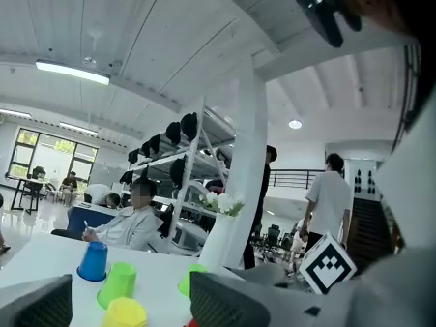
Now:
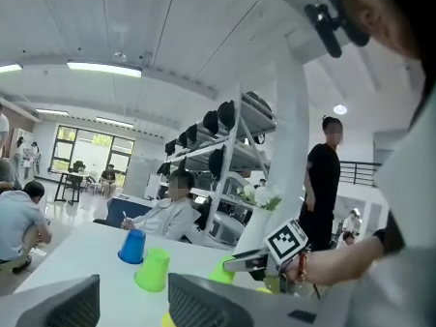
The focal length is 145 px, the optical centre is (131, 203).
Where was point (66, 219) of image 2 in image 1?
[23, 229]
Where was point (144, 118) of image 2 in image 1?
[108, 126]
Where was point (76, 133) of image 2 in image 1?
[38, 137]
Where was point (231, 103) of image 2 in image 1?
[194, 115]
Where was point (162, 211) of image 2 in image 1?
[125, 219]
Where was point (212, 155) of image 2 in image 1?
[173, 164]
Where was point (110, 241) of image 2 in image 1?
[70, 253]
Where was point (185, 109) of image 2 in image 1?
[148, 120]
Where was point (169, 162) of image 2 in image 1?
[132, 170]
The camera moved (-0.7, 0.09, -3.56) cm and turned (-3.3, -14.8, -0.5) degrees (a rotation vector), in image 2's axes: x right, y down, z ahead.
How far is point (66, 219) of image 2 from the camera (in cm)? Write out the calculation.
Match in image 1: (23, 229)
Lens distortion: too large to triangulate
Depth ≈ 251.2 cm
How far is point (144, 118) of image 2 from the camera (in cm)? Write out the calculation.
Match in image 1: (108, 126)
Lens distortion: too large to triangulate
Depth ≈ 385.2 cm
